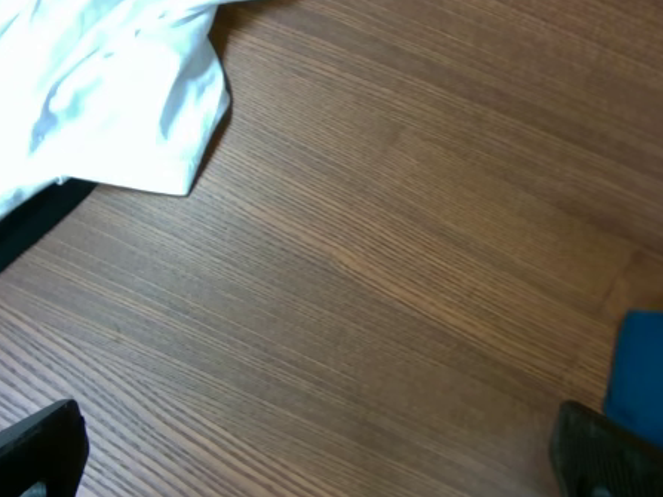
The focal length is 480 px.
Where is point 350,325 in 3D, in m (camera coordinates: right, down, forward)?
(0.012, 0.048, 0.298)

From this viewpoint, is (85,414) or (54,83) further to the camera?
(85,414)

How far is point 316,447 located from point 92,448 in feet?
0.459

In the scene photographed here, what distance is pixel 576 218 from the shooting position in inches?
11.89

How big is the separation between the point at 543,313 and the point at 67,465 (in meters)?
0.277

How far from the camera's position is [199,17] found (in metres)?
0.286

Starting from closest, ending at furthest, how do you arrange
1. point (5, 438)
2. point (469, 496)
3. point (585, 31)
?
point (5, 438)
point (469, 496)
point (585, 31)

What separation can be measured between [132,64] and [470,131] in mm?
206

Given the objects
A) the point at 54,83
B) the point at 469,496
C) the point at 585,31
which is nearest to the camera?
the point at 54,83

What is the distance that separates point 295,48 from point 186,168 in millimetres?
105

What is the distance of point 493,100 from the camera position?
1.009 ft

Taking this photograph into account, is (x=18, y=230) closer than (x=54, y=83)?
No

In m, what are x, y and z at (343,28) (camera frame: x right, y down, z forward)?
(0.008, -0.141, 0.311)

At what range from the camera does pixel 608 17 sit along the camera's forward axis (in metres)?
0.311

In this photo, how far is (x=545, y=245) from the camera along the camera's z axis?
0.987ft

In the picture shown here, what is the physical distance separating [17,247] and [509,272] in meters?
0.310

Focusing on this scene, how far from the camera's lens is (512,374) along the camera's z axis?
0.969ft

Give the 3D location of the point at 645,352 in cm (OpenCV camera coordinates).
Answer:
(18.9, 6.3, 29.0)

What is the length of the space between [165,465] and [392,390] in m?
0.148

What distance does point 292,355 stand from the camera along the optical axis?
11.68 inches

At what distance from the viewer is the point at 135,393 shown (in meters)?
0.296

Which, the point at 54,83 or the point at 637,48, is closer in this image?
the point at 54,83

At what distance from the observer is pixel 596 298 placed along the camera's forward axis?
11.75 inches
